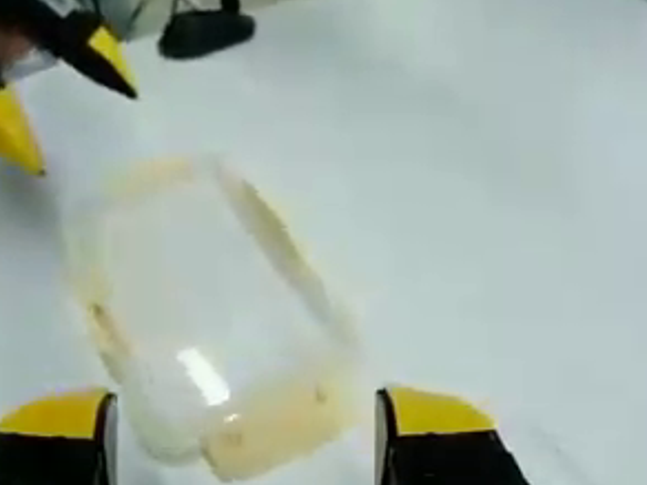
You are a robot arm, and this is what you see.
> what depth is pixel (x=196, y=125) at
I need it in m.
0.337 m
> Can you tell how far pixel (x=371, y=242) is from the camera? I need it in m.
0.269 m
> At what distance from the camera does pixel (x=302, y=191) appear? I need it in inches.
11.6 in
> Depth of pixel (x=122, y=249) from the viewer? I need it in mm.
252 mm
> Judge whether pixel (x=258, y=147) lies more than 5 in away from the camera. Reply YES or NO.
YES
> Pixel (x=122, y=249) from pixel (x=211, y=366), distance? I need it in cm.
9.3 cm
